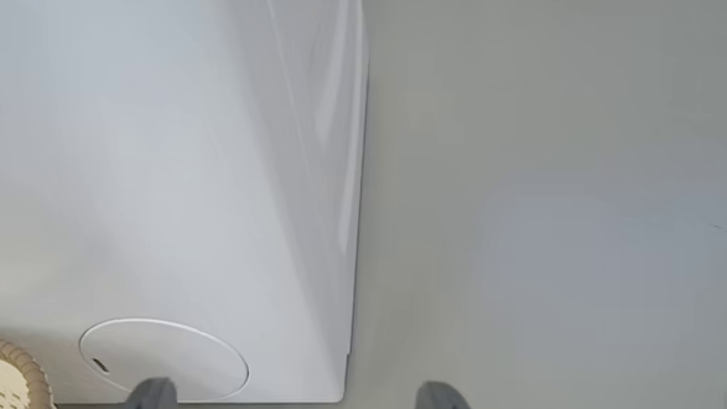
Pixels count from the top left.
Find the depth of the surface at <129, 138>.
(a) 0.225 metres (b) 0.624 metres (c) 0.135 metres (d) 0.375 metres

(a) 0.225 metres

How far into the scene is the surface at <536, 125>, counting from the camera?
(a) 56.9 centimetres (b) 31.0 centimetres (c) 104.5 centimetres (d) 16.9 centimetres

(a) 56.9 centimetres

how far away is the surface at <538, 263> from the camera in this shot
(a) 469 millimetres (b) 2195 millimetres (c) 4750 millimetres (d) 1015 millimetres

(a) 469 millimetres

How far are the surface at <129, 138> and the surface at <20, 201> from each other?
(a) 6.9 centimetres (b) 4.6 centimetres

(a) 6.9 centimetres

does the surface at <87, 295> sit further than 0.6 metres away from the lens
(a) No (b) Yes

(a) No

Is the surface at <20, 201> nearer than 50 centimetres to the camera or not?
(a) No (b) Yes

(b) Yes

